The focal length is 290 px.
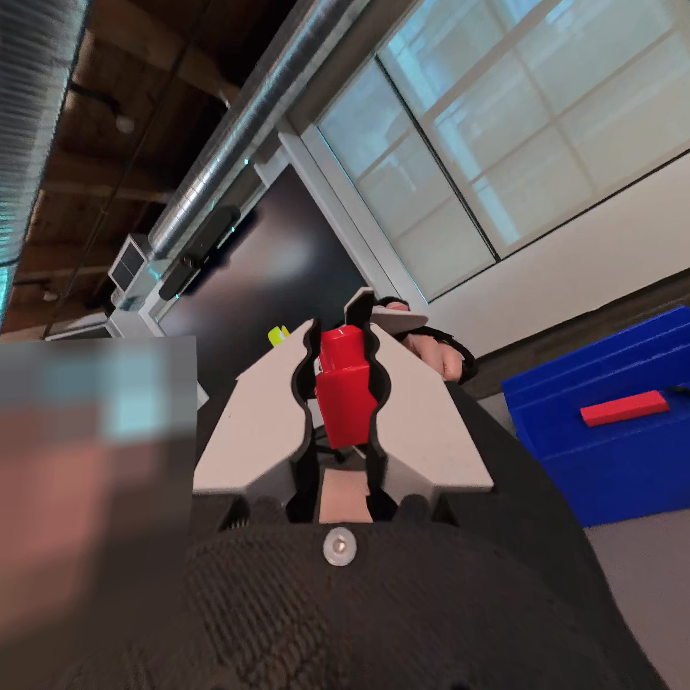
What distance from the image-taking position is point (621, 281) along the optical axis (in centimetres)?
220.7

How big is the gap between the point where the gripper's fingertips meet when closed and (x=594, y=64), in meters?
3.11

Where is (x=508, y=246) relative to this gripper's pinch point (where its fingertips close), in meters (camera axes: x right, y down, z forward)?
(1.401, -0.830, 2.322)

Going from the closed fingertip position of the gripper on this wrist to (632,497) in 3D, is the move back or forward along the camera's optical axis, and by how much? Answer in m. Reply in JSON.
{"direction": "forward", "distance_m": 0.137}

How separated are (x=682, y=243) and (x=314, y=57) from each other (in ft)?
9.33

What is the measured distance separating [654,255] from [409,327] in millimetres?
2953

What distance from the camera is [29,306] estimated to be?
357.6 centimetres

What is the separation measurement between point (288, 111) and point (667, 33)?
106.71 inches

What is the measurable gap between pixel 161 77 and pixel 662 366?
3.39 metres

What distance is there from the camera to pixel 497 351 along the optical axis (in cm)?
278.4

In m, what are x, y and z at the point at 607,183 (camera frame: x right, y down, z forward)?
(1.919, -1.176, 2.113)

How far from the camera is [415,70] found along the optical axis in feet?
7.72

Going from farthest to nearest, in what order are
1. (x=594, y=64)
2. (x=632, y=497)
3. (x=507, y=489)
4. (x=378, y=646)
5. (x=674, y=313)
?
(x=594, y=64)
(x=674, y=313)
(x=632, y=497)
(x=507, y=489)
(x=378, y=646)

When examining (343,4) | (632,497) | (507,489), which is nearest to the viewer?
(507,489)

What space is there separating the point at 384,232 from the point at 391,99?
1067mm

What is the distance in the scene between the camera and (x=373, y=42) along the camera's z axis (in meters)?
2.34

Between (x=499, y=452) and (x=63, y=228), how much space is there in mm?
4307

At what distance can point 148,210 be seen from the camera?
131.15 inches

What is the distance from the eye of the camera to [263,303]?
1.76m

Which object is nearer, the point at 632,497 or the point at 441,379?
the point at 441,379

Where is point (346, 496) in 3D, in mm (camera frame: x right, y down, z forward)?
(3, 237, 453)

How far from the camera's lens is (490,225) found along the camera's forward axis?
248.4cm

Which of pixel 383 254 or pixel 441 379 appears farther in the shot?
pixel 383 254

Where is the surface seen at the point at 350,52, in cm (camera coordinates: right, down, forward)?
(4.9, -241.9, 239.2)

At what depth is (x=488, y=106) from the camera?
224.8cm

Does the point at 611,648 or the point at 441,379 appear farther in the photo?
the point at 441,379

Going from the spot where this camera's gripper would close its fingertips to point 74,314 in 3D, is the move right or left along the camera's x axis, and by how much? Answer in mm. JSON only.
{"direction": "left", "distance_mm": 3716}
